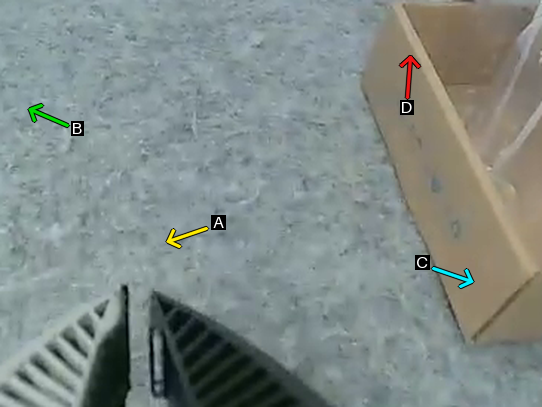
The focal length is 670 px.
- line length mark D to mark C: 10.5 cm
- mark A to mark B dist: 9.7 cm
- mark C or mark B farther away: mark B
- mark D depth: 30.4 cm
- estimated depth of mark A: 26.8 cm
